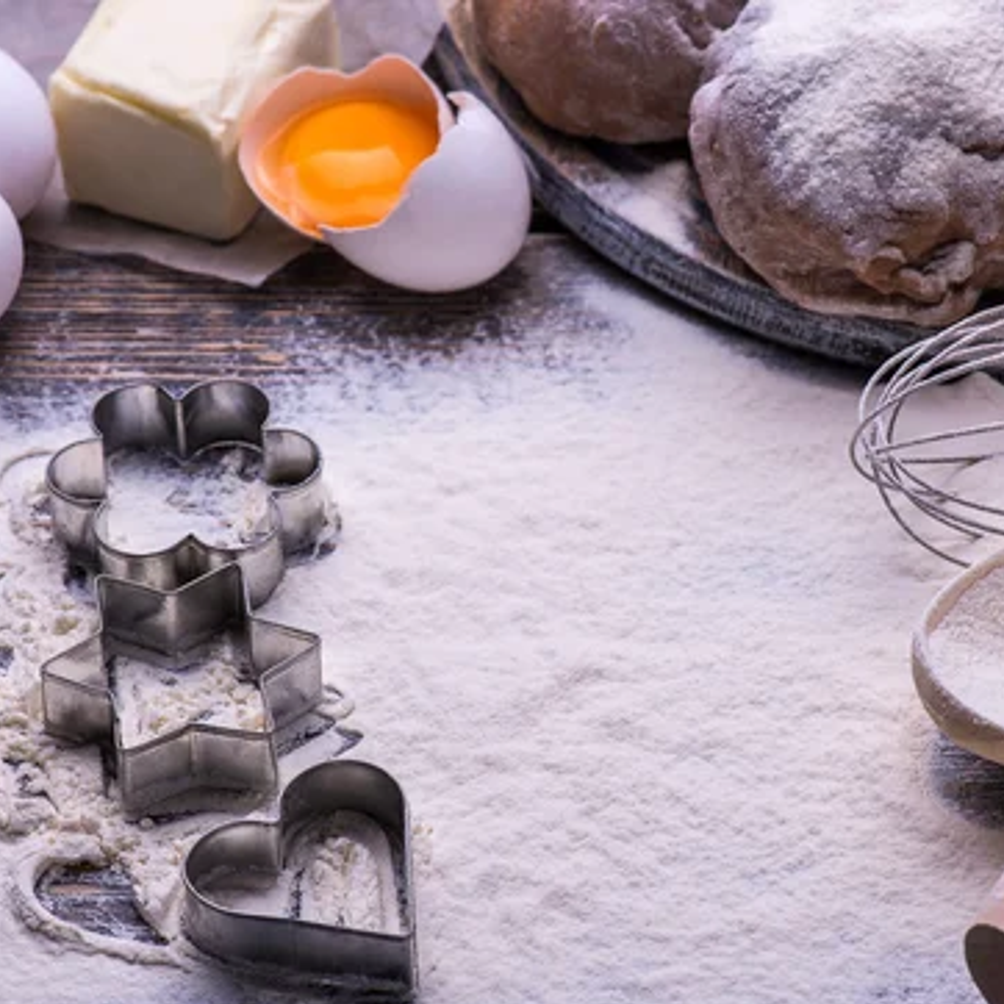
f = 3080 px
1. Can the hand, opened 0.08m, get around the metal cookie cutter at pixel (181, 647)? True or false?
true
2. Estimate the cracked eggshell's real width, not how big it looks in the image.
approximately 0.042m
3. How wide does the egg yolk measure?
approximately 0.037m
4. How much distance separates the camera from the metal cookie cutter at pixel (181, 647)?
approximately 0.582m
5. In the real world, how long is the cracked eggshell?
approximately 0.063m
